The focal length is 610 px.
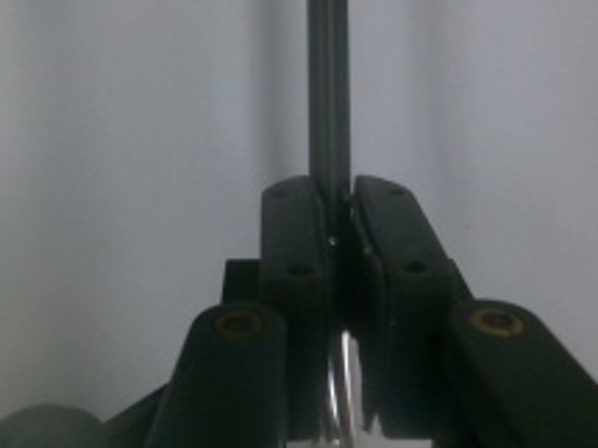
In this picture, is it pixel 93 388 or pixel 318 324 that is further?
pixel 93 388

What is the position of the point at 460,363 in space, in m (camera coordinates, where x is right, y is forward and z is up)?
(0.017, 0.066, -0.015)

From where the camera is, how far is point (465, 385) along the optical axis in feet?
0.212

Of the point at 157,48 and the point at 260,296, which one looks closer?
the point at 260,296

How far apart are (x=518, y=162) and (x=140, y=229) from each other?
9.7cm

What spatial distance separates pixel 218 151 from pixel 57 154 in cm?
4.2

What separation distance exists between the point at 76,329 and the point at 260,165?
0.061 meters

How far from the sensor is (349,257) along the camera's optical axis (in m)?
0.091

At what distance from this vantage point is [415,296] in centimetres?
7.3

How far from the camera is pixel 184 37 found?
15.6 cm

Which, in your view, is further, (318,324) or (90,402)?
(90,402)

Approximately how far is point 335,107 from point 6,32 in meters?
0.110

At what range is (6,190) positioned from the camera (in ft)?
0.499

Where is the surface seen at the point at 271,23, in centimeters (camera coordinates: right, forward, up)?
(-0.7, 15.7, 5.3)

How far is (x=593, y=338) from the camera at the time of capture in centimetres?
14.9

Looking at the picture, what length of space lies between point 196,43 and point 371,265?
101mm

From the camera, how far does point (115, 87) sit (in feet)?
0.508

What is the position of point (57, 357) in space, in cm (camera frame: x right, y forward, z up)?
(-5.9, 14.8, -3.3)

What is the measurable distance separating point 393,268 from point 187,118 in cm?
9.5

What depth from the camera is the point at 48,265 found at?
0.150 meters

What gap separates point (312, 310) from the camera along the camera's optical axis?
7.5 centimetres
